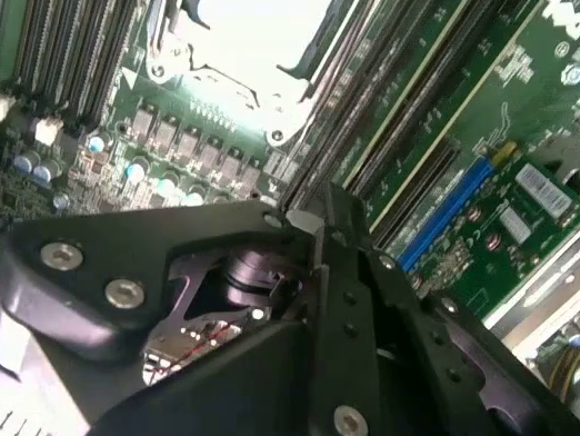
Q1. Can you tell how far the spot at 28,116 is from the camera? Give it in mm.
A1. 184 mm.

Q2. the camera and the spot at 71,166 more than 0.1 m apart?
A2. Yes.

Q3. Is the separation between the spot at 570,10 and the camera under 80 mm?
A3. No.

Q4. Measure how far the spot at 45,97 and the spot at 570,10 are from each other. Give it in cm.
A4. 21.5 cm.

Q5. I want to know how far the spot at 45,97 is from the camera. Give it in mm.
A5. 192 mm.

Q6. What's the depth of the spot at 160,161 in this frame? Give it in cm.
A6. 20.7 cm.

